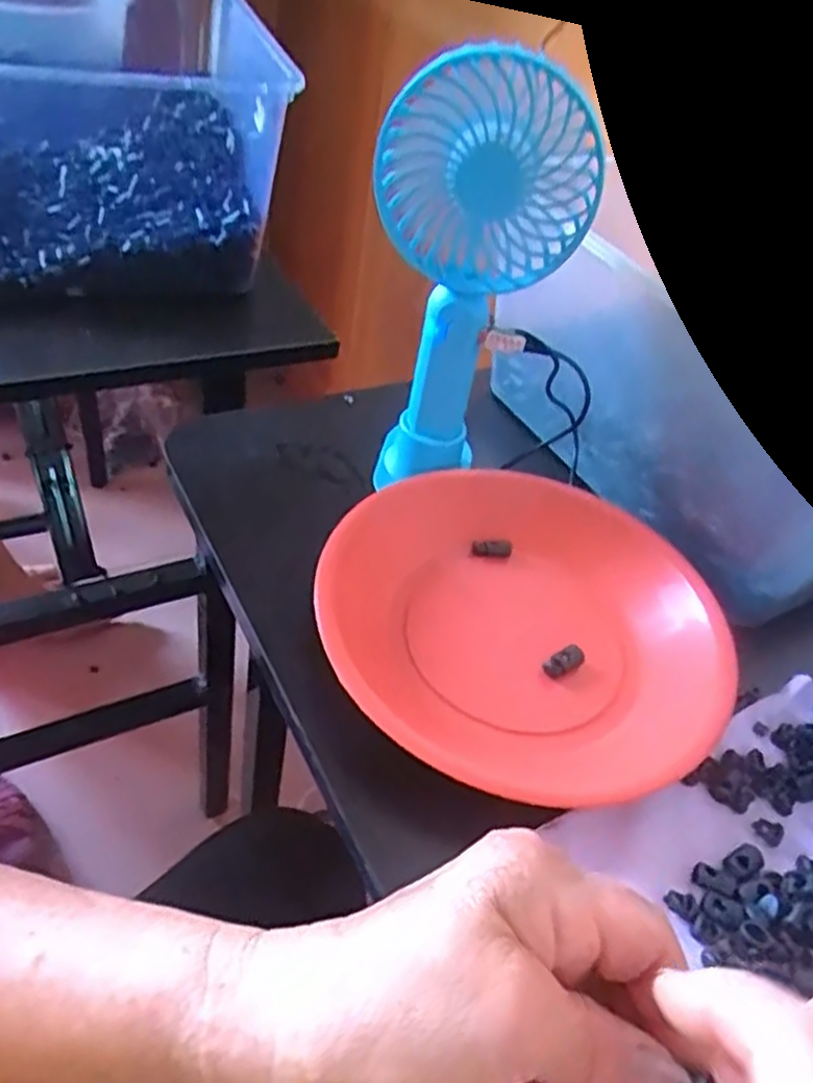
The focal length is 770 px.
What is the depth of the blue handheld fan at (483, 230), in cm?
38.7
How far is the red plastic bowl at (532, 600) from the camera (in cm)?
37.4
